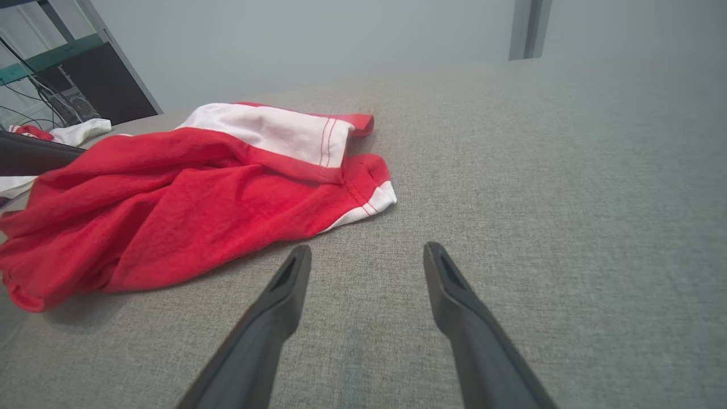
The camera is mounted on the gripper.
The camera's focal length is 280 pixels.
What's the range from the camera to point (324, 112)?
(a) 29.6 centimetres
(b) 72.1 centimetres
(c) 46.2 centimetres
Answer:
(a)
How far apart are point (191, 20) and point (519, 389) in real space, point to point?
(a) 88.3 centimetres
(b) 155.3 centimetres
(c) 273.2 centimetres
Answer:
(a)
Work out how far point (390, 282) is from the camera's viewpoint.
(a) 14.2 centimetres
(b) 8.6 centimetres
(c) 3.2 centimetres
(d) 5.2 centimetres
Answer:
(a)
From this vantage point, how far off is point (211, 16)?
(a) 217.6 centimetres
(b) 116.2 centimetres
(c) 62.0 centimetres
Answer:
(c)
Which is closest to the camera between point (324, 239) and point (191, 20)?
(a) point (191, 20)
(b) point (324, 239)
Answer:
(b)
Point (552, 188) is how far from the camera?
(a) 25.9 centimetres
(b) 16.2 centimetres
Answer:
(b)
